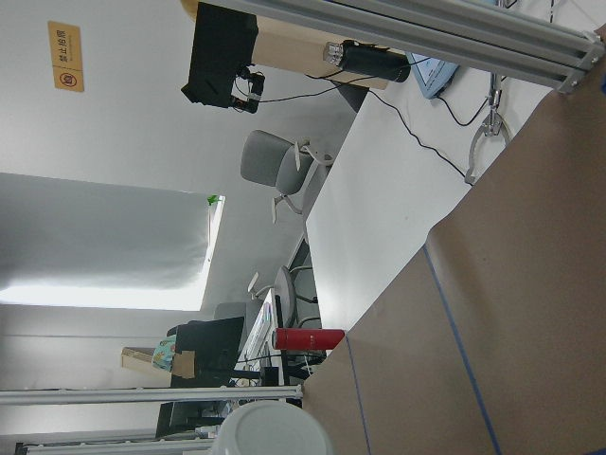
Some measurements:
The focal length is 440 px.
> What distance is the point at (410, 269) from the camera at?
34.3in.
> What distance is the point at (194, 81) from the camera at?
45.6in.
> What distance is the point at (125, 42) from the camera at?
93.3in.
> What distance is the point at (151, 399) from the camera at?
49.2in.
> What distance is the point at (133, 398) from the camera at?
48.6in.
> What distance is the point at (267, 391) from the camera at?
53.4in.
